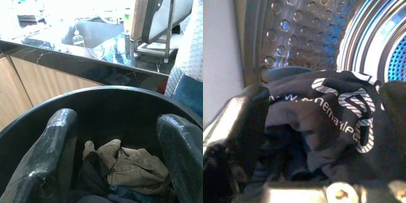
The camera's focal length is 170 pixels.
Q1. Along the optical axis, what's the offset from pixel column 332, row 120 to pixel column 288, row 55? Reply in plain English.
A1. Along the optical axis, pixel column 288, row 55 lies beyond pixel column 332, row 120 by 0.265 m.

Q2. Are the camera and the printed cloth near column 342, row 113 separated by more than 0.3 m?
A2. no

Q3. What distance is there between pixel column 268, row 23 and the printed cloth near column 342, row 113? Reply in plain English.
A3. The straight-line distance between pixel column 268, row 23 and the printed cloth near column 342, row 113 is 0.249 m.

Q4. So how far away from us is pixel column 209, row 63 in this picture? Reply in plain English.
A4. Pixel column 209, row 63 has a depth from the camera of 0.223 m.

Q5. What is the Euclidean distance between pixel column 209, row 63 and pixel column 336, row 8? Reply in plain English.
A5. A string stretched from pixel column 209, row 63 to pixel column 336, row 8 would measure 0.355 m.

Q6. Now determine: pixel column 268, row 23 or pixel column 209, row 94, which is farther from the camera? Reply in plain English.
A6. Between pixel column 268, row 23 and pixel column 209, row 94, the more distant from the lens is pixel column 268, row 23.

Q7. Give the depth of pixel column 357, row 119 relative to the camera. Reply in plain English.
A7. From the viewpoint of this photo, pixel column 357, row 119 is 0.142 m away.

Q8. What's the distance from my viewpoint to pixel column 336, row 8? Reply in plain English.
A8. The camera is separated from pixel column 336, row 8 by 0.438 m.

